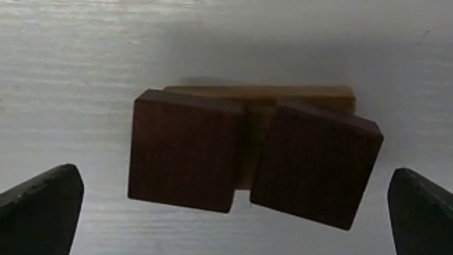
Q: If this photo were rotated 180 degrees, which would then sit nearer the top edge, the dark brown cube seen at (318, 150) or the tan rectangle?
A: The dark brown cube.
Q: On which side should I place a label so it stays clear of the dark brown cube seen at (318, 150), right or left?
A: Left.
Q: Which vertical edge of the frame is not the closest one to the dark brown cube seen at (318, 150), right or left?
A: Left.
